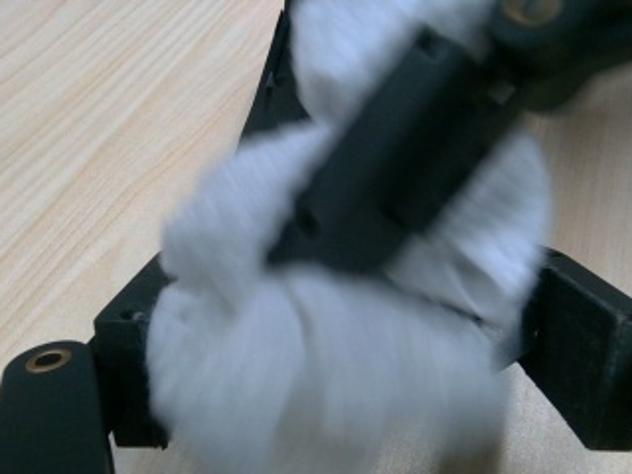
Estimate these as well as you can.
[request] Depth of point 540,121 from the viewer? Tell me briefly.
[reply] Approximately 6.1 in.
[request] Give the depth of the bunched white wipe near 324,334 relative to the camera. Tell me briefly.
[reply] Estimated at 1.9 in.
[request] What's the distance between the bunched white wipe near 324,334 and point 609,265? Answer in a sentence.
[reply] I'd say 4.4 in.
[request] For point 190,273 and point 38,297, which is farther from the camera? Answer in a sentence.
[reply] Point 38,297 sits farther back.
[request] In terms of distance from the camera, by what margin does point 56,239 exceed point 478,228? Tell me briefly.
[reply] by 3.2 in
